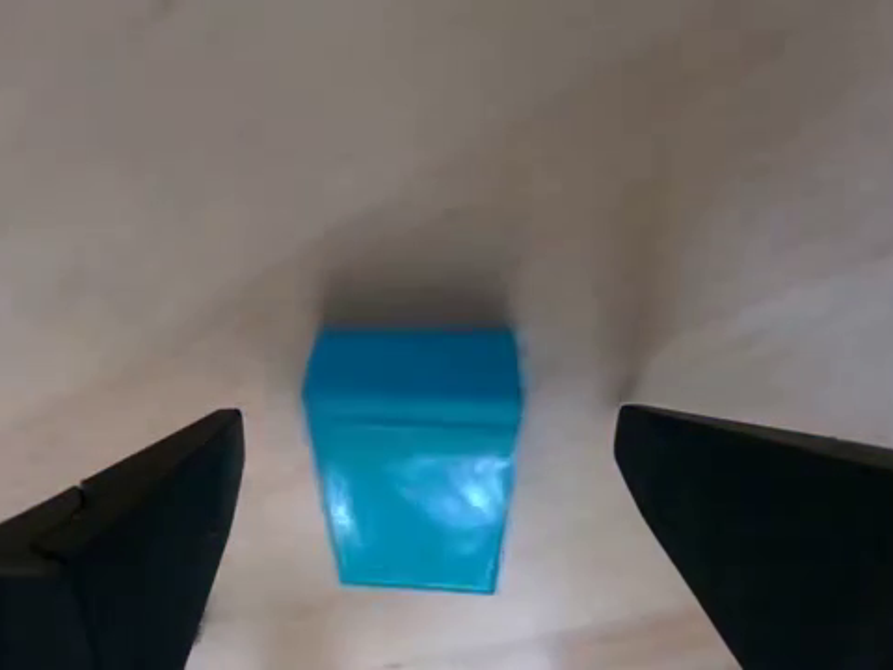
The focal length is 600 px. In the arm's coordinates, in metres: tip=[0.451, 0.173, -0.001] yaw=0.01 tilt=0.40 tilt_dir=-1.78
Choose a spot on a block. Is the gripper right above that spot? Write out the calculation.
Block: pixel (412, 456)
Spot straight below the gripper: (439, 436)
Error right in the picture ≈ -0.005 m
Error up in the picture ≈ 0.010 m, after correcting for the viewing angle (in raw pixels, the point is below the landing spot)
Picture right, in the arm's axes = (cos(yaw), sin(yaw)) = (cos(0.01), sin(0.01)) = (1.000, 0.010)
Picture up, in the arm's axes = (-sin(yaw), cos(yaw)) = (-0.010, 1.000)
Move = error right · picture right + error up · picture up = -0.005 · (1.000, 0.010) + 0.010 · (-0.010, 1.000) = (-0.005, 0.010) m
New position = tip + move = (0.451, 0.173) + (-0.005, 0.010) = (0.446, 0.183) m
Length of the move = √((-0.005)² + 0.010²) = 0.011 m
Lined up (within 0.02 m)? 0.011 < 0.02, so yes
